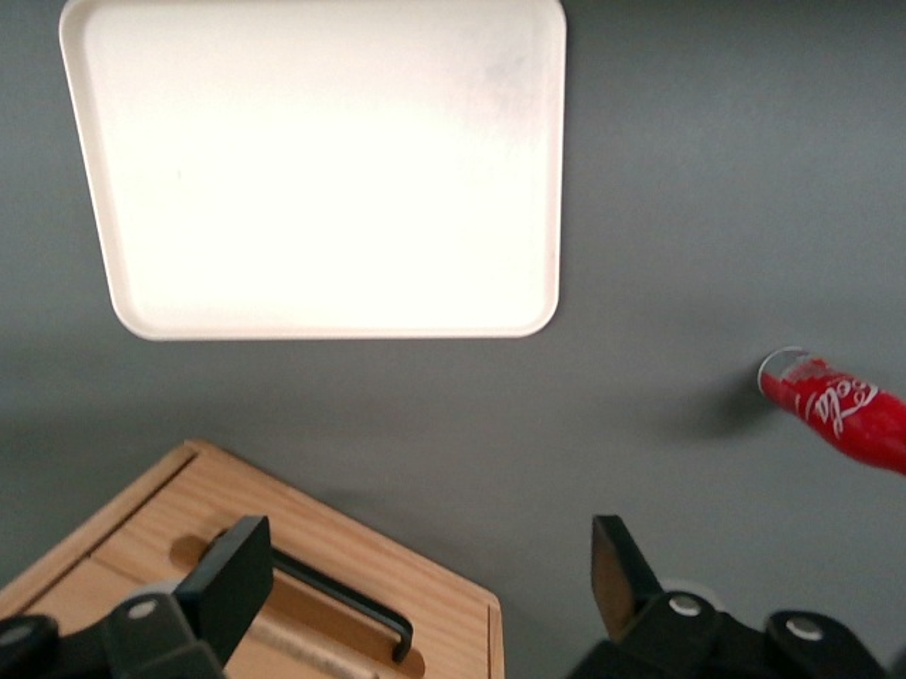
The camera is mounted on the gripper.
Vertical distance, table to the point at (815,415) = 0.087m.
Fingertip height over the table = 0.324m.
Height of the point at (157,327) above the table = 0.000m.
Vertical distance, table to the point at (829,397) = 0.090m.
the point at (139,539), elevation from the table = 0.134m.
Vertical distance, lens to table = 0.458m.
